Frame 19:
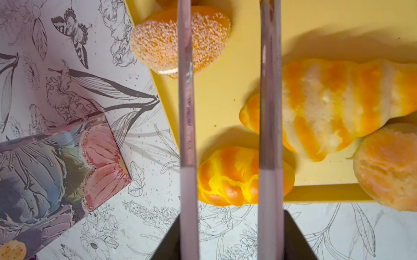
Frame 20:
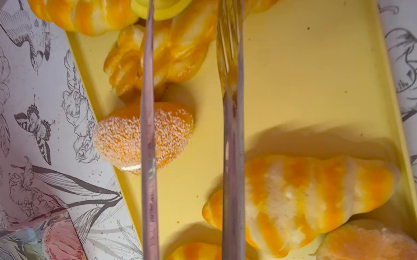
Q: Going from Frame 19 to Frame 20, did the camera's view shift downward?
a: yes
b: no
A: b
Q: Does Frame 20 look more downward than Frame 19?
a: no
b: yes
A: a
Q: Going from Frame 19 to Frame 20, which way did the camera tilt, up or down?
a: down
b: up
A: b
